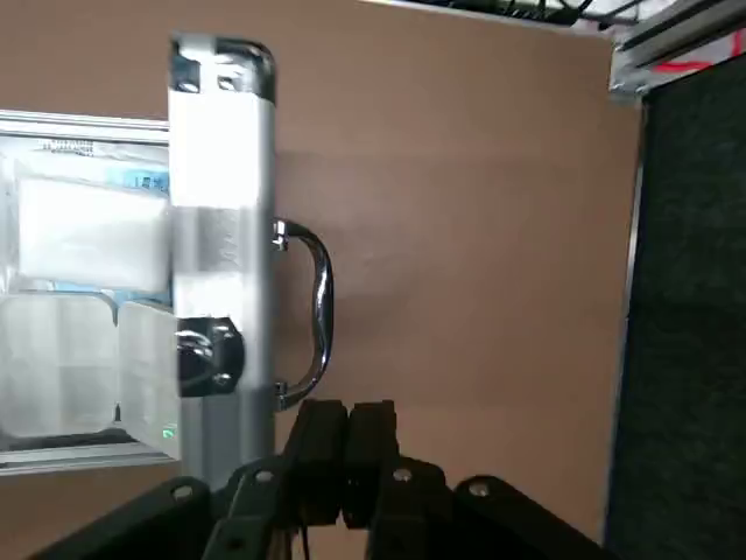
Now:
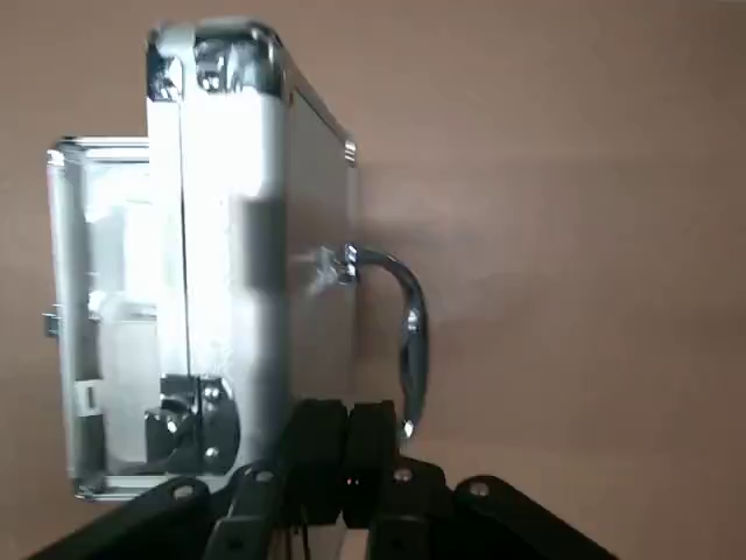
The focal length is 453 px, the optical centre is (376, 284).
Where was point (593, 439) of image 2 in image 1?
[473, 406]
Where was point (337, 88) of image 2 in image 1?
hidden
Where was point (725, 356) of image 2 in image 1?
[574, 335]
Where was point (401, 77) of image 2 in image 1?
[315, 84]
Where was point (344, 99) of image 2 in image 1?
hidden
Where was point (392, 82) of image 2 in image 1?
[307, 87]
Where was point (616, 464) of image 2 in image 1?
[490, 427]
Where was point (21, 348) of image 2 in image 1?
out of view
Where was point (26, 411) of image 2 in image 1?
out of view
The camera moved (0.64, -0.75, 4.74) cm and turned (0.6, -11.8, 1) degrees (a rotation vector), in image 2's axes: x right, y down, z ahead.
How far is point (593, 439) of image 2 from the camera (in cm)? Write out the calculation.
Match in image 1: (473, 406)
Lens distortion: small
Corrected for the turn = (473, 406) rotated by (-0.6, 11.8, -1) degrees = (579, 417)
Disparity in y = 417 - 439 = -22 px
Pixels from centre = 417 - 284 = 133 px
Depth = (focal length · move down - pixels from centre · move ahead) / disparity = (453 · (-0.75) - 133 · 4.74) / (-22) = (-339.75 - 630.42) / (-22) = -970.17 / (-22) = 44.1 cm
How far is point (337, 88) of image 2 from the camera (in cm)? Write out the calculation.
Match in image 1: hidden, so can't triangulate
Estimated depth ≈ 40.2 cm
